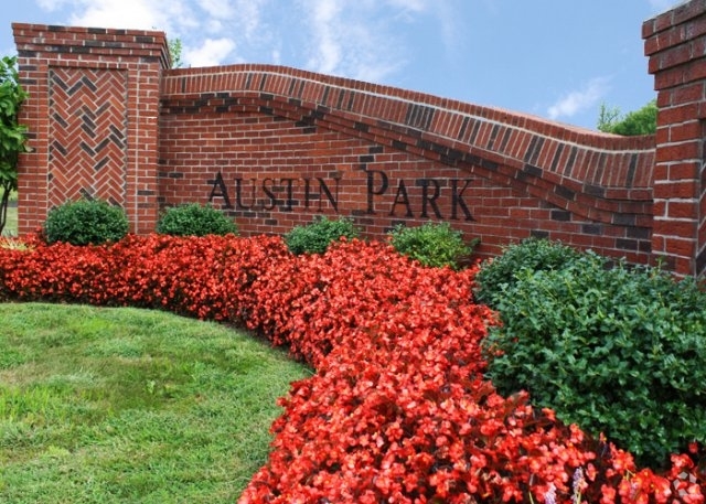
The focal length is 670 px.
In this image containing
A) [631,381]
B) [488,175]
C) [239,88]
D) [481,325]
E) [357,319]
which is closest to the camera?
[631,381]

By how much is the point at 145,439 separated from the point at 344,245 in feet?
11.7

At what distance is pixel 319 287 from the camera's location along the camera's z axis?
5664 millimetres

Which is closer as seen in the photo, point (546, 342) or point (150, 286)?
point (546, 342)

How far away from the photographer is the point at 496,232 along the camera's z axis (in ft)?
22.3

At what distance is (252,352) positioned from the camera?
541cm

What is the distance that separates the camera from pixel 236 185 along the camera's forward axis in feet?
31.5

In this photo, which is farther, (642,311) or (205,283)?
(205,283)

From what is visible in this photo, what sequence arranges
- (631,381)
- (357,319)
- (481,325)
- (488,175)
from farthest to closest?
1. (488,175)
2. (357,319)
3. (481,325)
4. (631,381)

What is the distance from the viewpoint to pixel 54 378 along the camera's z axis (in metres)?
4.75

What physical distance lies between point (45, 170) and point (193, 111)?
2327mm

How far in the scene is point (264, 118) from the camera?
9.34m

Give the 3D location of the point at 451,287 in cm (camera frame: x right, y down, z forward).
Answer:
(75, 27, 511)

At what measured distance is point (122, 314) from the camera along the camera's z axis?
256 inches

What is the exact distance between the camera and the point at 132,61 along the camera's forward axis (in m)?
9.83

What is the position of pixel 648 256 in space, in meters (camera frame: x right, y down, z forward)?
(2.28, 0.03, 5.20)

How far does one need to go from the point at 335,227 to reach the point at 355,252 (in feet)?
3.79

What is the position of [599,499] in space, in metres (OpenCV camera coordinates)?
(0.87, 0.88, 2.39)

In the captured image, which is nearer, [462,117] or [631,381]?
[631,381]

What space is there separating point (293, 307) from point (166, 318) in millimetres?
1651

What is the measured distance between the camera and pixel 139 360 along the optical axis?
5156mm

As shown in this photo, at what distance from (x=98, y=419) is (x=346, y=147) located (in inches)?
200

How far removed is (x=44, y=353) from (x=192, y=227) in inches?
151
